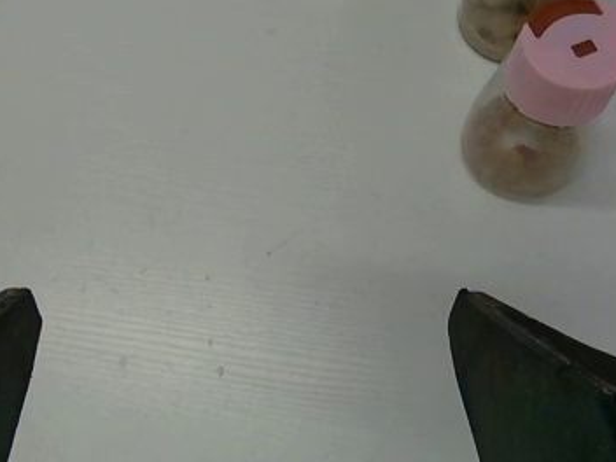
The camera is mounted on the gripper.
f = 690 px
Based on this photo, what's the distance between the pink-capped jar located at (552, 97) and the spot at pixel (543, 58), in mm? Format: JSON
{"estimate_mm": 16}
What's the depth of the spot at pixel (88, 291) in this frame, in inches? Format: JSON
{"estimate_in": 14.6}
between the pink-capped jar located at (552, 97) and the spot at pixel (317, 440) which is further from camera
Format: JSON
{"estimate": "spot at pixel (317, 440)"}
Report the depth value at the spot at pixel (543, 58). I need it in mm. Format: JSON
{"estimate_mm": 287}
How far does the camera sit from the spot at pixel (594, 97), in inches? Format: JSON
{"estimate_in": 11.3}
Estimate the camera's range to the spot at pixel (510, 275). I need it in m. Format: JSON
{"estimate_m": 0.368}
